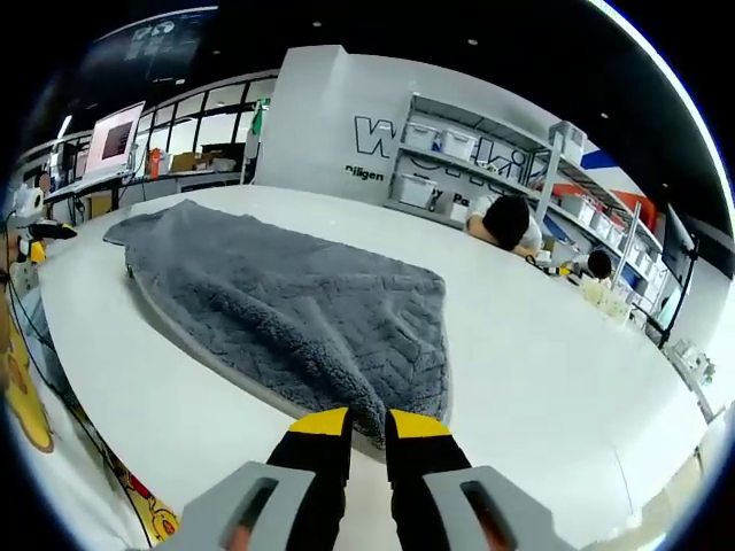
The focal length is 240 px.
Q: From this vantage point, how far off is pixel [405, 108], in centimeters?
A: 193 cm.
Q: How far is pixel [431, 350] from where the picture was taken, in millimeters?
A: 199 mm.
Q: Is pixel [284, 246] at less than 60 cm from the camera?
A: Yes.
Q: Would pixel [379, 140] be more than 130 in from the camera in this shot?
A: No.
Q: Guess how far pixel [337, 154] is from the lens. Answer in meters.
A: 2.33 m.
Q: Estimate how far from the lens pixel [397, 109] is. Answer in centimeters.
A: 208 cm.
